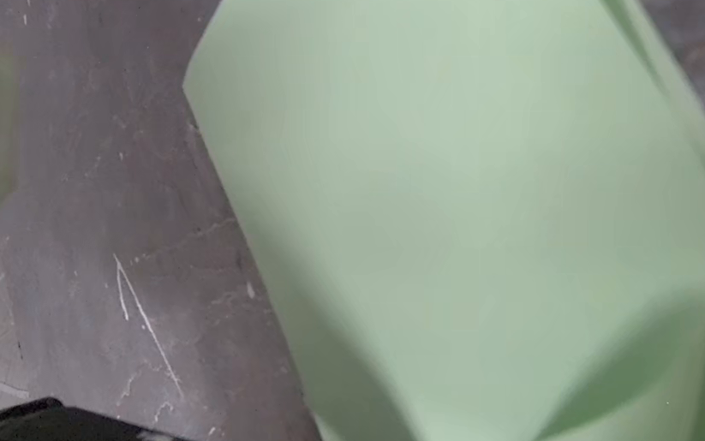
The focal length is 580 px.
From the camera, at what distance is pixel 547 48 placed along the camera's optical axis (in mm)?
68

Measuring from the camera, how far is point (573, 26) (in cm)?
6.5

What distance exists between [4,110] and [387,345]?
3.13 inches

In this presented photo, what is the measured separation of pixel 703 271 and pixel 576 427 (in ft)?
0.091

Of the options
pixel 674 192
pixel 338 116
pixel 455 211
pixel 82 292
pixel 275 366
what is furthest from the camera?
pixel 82 292

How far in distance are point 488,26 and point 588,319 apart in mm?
38

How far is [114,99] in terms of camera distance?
0.703 feet

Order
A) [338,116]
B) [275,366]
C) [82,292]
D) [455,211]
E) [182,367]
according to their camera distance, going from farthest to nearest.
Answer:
[82,292], [182,367], [275,366], [338,116], [455,211]

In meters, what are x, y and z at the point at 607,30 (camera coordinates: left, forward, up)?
(-0.029, 0.061, 0.020)

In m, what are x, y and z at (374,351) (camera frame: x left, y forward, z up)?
(-0.005, 0.109, -0.023)

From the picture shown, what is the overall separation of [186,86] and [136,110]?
1.66 inches

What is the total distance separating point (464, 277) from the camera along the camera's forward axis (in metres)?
0.086

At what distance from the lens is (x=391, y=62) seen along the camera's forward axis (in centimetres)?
9.3

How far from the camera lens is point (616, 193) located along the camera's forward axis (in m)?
0.063

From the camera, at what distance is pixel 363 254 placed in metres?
0.108

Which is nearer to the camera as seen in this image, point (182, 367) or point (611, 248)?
point (611, 248)

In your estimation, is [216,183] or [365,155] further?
[216,183]

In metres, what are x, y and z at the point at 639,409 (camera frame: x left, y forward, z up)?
(-0.035, 0.063, -0.021)

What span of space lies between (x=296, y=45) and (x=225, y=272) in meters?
0.068

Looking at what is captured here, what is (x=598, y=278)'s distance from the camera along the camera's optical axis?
0.066 meters

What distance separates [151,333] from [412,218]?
158mm

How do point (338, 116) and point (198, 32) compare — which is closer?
point (338, 116)

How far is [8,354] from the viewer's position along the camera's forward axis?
2.011ft
